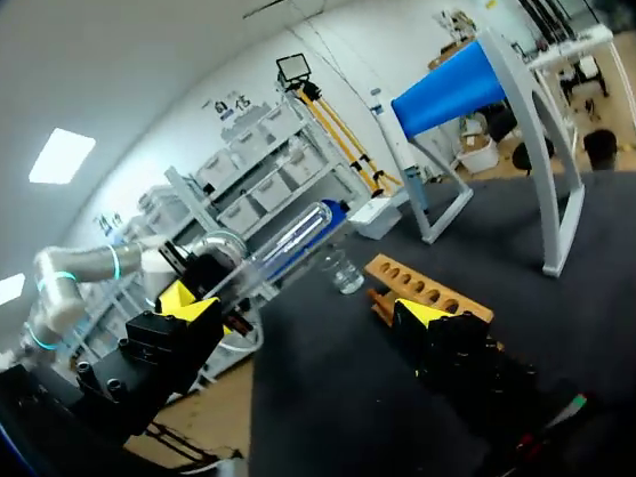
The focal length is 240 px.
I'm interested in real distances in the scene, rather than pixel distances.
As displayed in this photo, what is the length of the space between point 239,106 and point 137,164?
4.408 feet

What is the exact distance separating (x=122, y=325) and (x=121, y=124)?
206.4 centimetres

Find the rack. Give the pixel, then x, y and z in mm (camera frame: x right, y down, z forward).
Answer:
(429, 289), at (122, 57, 240)

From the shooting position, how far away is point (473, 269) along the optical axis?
311mm

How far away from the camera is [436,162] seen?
0.437m

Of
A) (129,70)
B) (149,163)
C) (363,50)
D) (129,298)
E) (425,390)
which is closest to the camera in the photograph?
(425,390)

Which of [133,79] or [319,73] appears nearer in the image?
[133,79]

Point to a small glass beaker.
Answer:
(338, 272)

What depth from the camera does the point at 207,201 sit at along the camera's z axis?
1.765 meters

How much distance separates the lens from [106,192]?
200.8 centimetres

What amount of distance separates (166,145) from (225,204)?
39.75 inches

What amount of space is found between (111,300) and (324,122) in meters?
2.624

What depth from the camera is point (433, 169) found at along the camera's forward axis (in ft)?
8.648

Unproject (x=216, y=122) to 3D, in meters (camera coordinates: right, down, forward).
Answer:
(-1.068, -1.204, 2.157)

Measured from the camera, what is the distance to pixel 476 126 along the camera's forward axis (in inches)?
83.09

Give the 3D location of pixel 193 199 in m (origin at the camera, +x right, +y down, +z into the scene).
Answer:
(-1.007, -0.305, 1.748)

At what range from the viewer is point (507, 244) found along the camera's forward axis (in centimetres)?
28.4

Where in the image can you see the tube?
(282,245)

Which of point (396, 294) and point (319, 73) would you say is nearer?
point (396, 294)

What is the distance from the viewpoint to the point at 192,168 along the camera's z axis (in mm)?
2190
